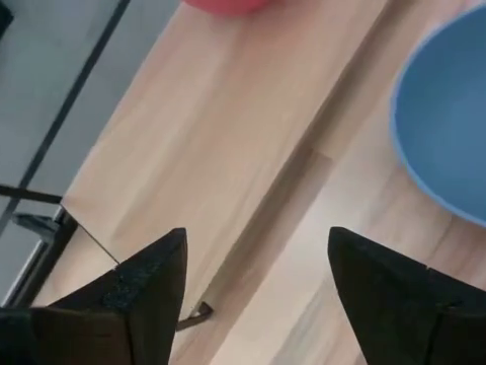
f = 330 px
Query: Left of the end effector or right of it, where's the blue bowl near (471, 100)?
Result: right
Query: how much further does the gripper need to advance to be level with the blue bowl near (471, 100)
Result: 15.9 cm
